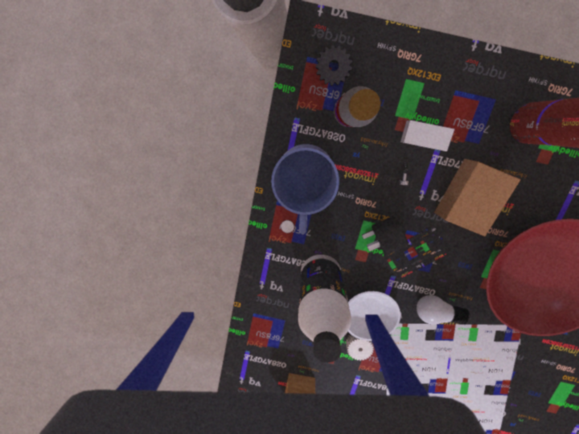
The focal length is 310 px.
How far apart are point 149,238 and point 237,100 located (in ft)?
2.360

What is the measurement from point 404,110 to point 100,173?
1314 mm

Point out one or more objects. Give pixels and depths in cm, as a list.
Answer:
- block (427, 135): 41.8 cm
- plug (388, 235): 43.4 cm
- bottle (323, 306): 36.4 cm
- bolt (404, 175): 44.3 cm
- coin (287, 226): 48.2 cm
- gear (337, 58): 40.4 cm

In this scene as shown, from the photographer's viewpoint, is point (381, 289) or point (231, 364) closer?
point (381, 289)

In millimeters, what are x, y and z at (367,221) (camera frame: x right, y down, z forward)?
(120, 7, 474)

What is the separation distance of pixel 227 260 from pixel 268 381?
0.870m

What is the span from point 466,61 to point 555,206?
0.248 meters

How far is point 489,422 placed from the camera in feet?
1.862

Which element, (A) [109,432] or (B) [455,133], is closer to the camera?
(A) [109,432]

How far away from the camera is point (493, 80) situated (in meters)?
0.409

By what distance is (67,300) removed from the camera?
1514 mm

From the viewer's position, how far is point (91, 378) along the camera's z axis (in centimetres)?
164.3

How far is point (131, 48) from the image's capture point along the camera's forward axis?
1.173m

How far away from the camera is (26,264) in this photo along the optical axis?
57.81 inches

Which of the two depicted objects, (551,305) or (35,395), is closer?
(551,305)

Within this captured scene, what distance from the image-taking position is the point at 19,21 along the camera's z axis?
1169mm

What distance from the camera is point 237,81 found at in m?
1.183

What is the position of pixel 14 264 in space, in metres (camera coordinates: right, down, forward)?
(-1.309, 0.228, 1.473)
